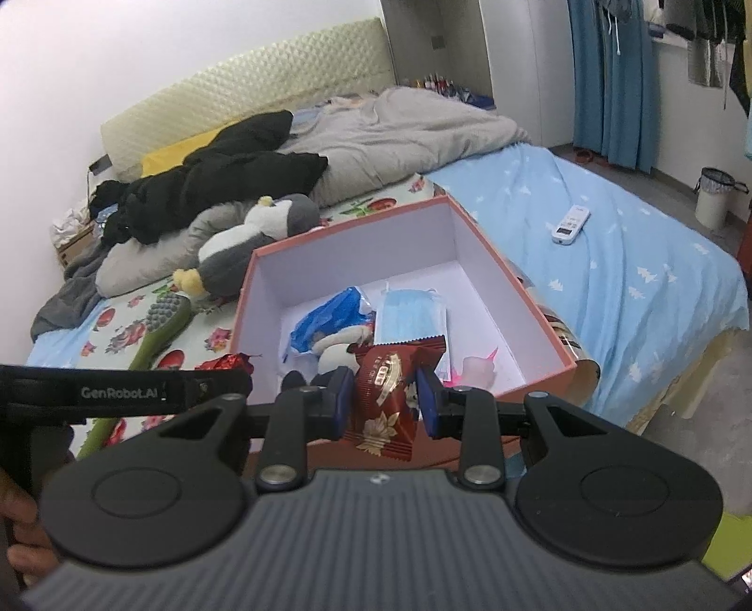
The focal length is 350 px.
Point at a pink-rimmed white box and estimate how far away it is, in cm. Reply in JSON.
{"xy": [512, 301], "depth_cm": 34.8}
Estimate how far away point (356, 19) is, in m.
1.648
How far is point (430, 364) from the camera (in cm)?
15.9
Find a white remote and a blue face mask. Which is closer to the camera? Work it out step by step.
White remote: at (570, 224), depth ≈ 55.6 cm
Blue face mask: at (414, 315), depth ≈ 44.9 cm
Comparison: 44.9 < 55.6
Closer to the camera: blue face mask
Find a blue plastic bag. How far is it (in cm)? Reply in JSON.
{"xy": [325, 320], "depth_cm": 45.5}
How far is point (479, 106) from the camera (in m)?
1.750
